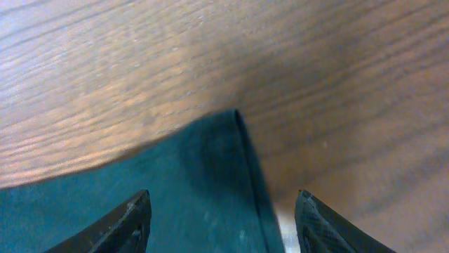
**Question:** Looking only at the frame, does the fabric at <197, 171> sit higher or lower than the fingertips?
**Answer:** higher

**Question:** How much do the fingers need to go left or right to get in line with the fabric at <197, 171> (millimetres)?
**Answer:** 15 mm to the left

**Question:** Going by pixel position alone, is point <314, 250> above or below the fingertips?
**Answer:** below

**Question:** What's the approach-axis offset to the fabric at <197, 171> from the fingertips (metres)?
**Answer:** approx. 0.040 m

